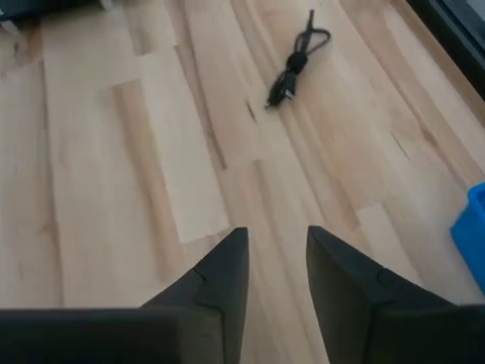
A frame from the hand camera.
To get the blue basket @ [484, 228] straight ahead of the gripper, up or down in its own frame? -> down
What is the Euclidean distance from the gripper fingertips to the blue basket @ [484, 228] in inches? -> 6.2 inches
